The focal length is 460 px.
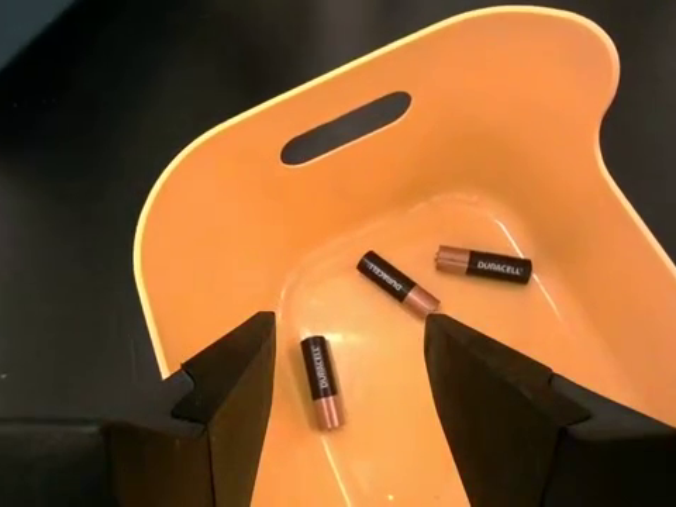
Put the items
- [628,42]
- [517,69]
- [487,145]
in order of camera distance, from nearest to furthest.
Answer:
[517,69] → [487,145] → [628,42]

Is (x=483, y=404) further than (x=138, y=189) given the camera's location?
No

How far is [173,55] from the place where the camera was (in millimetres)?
347

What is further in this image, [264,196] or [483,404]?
[264,196]

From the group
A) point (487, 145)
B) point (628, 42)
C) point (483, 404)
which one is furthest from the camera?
point (628, 42)

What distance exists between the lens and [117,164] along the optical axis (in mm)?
322

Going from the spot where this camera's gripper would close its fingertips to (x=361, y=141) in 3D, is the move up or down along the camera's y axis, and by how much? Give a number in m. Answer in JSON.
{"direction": "up", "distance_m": 0.072}

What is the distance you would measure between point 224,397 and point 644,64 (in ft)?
1.136

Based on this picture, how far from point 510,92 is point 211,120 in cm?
20.6

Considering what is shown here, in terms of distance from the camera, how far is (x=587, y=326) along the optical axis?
0.247 meters

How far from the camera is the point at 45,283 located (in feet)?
0.982

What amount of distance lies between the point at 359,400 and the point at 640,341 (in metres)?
0.137

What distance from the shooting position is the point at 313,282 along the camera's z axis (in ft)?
0.904

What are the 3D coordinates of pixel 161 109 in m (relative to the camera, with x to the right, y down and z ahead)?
(-0.132, -0.108, 0.332)

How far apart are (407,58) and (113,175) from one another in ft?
0.778

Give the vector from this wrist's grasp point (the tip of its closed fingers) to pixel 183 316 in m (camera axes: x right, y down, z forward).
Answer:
(-0.067, 0.006, 0.074)

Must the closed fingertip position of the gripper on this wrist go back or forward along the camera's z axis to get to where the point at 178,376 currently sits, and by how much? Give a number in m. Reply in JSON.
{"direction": "back", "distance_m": 0.039}

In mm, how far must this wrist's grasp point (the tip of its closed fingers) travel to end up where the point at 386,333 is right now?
156

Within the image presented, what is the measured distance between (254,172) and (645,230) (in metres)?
0.161

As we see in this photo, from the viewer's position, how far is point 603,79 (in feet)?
0.576

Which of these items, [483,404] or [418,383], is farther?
[418,383]

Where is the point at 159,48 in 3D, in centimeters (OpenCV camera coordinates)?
(-14.1, -16.2, 35.0)

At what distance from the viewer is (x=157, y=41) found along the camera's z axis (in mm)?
353

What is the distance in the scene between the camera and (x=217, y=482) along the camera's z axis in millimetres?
62

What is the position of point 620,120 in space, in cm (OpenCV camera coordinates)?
(17.3, -8.2, 29.1)

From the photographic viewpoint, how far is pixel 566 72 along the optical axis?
0.184 metres

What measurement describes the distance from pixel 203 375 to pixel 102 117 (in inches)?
13.12
